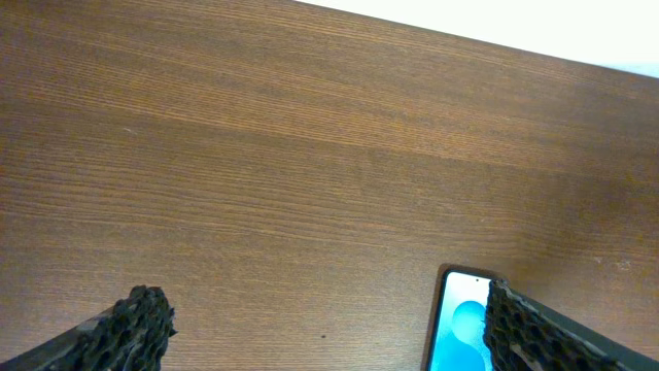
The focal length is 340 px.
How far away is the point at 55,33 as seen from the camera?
1.019 ft

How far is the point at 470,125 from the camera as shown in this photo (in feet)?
1.275

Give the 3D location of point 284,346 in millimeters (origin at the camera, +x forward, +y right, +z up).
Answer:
(328, -45, -158)

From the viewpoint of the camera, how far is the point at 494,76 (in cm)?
40.0

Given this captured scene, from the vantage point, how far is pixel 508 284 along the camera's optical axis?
382mm

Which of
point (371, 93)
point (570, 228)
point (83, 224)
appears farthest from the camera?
point (570, 228)

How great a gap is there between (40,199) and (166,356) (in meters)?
0.182

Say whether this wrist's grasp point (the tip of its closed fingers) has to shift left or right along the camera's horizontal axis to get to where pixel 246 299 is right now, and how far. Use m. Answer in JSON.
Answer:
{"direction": "left", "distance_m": 0.080}

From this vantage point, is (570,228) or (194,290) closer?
(194,290)

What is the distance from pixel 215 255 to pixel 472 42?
1.232ft

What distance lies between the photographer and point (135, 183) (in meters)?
0.314

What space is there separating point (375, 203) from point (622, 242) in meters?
0.331

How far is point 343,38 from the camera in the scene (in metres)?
0.366

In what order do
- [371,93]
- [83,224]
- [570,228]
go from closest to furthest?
1. [83,224]
2. [371,93]
3. [570,228]

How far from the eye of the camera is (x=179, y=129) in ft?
1.068

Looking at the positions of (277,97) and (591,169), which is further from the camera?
(591,169)

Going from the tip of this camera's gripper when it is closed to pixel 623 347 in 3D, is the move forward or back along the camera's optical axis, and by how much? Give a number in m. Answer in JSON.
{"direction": "back", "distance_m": 0.034}

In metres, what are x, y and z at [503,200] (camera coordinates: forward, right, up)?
(0.389, 0.202, -0.017)

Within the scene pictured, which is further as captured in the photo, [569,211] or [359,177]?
[569,211]

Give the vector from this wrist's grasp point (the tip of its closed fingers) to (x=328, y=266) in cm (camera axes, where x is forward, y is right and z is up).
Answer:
(24.8, 0.0, -4.8)

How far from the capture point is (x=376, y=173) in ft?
1.186

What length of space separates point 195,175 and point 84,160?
99mm

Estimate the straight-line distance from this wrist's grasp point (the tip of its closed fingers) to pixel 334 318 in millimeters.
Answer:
265

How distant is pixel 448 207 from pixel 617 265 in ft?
0.792

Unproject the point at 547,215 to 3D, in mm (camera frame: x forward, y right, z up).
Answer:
(399, 261, -36)

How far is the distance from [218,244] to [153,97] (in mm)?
156

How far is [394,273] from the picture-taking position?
14.03 inches
